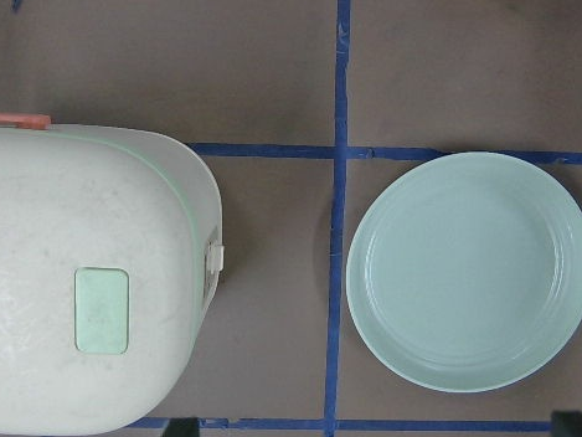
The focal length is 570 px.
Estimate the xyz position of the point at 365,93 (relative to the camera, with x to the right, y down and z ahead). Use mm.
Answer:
(59, -99, 451)

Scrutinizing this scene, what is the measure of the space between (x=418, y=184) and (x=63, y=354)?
0.915ft

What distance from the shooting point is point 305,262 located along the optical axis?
482mm

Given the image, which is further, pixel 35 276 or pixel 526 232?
pixel 526 232

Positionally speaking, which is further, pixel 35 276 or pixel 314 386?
pixel 314 386

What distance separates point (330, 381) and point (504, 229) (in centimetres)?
19.9

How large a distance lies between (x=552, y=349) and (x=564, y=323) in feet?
0.079

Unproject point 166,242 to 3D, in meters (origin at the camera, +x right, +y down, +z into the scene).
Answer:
(-0.062, 0.012, 0.296)

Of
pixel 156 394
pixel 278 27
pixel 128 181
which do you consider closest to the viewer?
pixel 128 181

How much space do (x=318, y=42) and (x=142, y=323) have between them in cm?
25.8

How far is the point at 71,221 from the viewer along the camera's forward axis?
0.943 ft

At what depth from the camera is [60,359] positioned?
30.2 cm

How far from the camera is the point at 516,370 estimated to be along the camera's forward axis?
0.478 metres

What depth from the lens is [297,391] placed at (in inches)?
19.91

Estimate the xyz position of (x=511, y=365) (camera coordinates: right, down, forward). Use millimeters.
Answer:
(189, 126, 479)

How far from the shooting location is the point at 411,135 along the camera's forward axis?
457mm

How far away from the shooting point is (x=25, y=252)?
0.290 metres

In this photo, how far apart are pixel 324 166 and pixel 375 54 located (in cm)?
9.7

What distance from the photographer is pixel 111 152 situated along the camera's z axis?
0.971 ft

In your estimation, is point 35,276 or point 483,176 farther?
point 483,176

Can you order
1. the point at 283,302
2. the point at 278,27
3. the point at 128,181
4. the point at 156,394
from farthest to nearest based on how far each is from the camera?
the point at 283,302 → the point at 278,27 → the point at 156,394 → the point at 128,181

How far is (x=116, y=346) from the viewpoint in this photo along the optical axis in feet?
0.983

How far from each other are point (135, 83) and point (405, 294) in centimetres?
27.4
